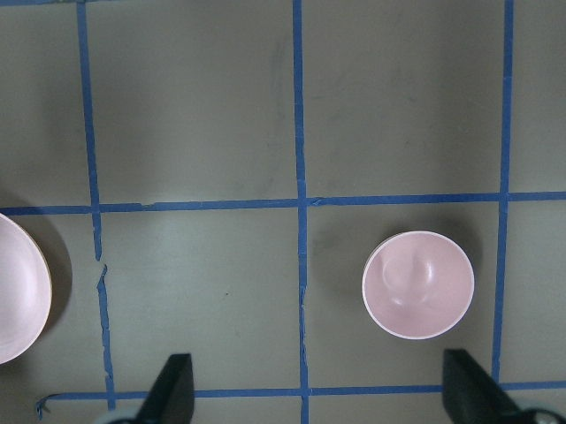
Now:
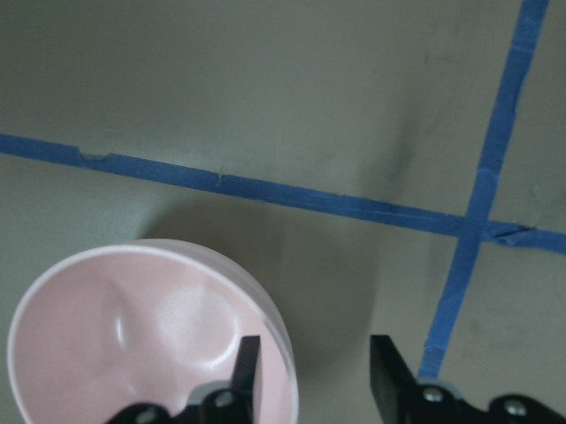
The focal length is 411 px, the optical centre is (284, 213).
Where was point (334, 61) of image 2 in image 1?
[235, 152]
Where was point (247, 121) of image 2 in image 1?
[208, 179]
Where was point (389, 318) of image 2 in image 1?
[280, 246]
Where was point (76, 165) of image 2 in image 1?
[141, 210]
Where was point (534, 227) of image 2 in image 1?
[323, 197]
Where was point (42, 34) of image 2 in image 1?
[121, 161]
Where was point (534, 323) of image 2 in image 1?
[335, 234]
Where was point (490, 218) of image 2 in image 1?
[307, 197]
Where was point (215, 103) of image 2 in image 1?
[194, 175]
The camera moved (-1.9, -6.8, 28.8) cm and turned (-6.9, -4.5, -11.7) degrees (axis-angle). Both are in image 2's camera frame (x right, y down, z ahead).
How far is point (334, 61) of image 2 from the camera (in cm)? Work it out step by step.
Same point in image 1: (235, 152)
Lens distortion: small
Corrected for the turn = (235, 152) rotated by (6.9, 4.5, 11.7) degrees = (285, 95)
Shift in x = 285 - 334 = -49 px
Pixels from centre = 285 - 284 = 1 px
Depth = (focal length * move right - pixels from centre * move ahead) / shift = (411 * (-1.9) - 1 * 28.8) / (-49) = (-780.9 - 28.8) / (-49) = -809.7 / (-49) = 16.5 cm
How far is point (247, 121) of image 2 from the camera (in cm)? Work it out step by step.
Same point in image 1: (208, 179)
Lens distortion: small
Corrected for the turn = (208, 179) rotated by (6.9, 4.5, 11.7) degrees = (253, 118)
Shift in x = 253 - 247 = 6 px, too small to triangulate
Depth by eye ≈ 18.3 cm
